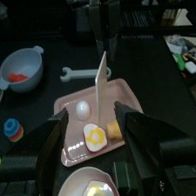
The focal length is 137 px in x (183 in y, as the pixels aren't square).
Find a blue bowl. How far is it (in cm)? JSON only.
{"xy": [18, 64], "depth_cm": 44.2}
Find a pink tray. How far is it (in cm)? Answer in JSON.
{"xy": [71, 145], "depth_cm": 33.2}
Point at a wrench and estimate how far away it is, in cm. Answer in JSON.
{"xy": [80, 73], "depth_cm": 45.2}
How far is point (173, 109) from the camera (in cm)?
38.5
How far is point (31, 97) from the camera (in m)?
0.413
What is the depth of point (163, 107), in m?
0.390
